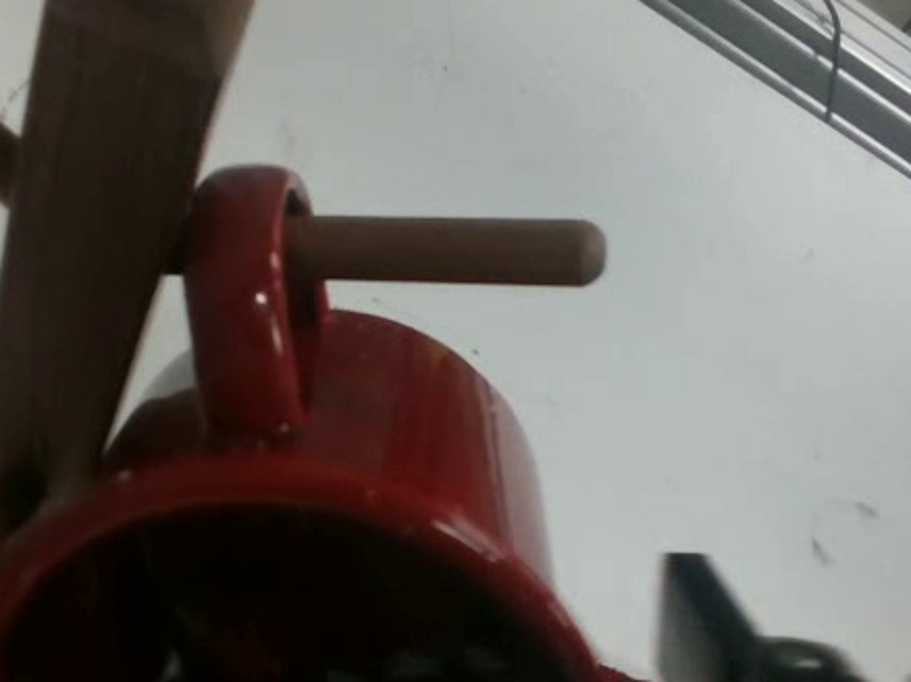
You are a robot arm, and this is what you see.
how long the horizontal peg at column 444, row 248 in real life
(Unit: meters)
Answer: 0.043 meters
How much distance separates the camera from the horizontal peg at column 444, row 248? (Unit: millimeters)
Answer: 174 millimeters
